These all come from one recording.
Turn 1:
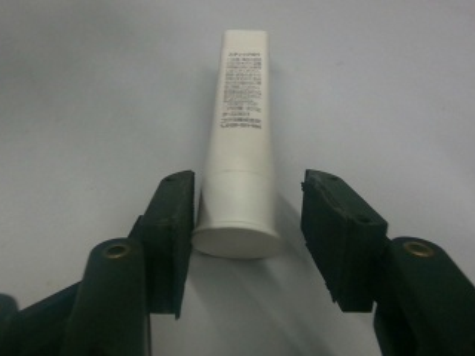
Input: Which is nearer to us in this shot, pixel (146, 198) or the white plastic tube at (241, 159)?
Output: The white plastic tube at (241, 159), it seems.
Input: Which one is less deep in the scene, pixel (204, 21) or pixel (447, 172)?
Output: Pixel (447, 172) is closer.
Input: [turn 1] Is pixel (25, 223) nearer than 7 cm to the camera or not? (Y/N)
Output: N
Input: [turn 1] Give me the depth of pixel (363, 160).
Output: Depth: 12.6 cm.
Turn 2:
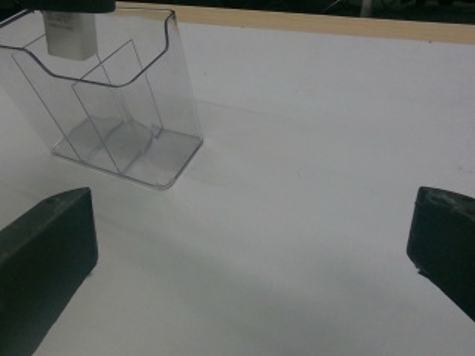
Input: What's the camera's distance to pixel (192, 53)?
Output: About 37.0 cm.
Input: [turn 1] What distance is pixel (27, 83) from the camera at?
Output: It's about 14.6 cm away.
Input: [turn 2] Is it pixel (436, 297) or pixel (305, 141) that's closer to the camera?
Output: I'd say pixel (436, 297).
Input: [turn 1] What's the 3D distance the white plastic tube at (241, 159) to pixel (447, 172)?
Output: Close to 8.1 cm.
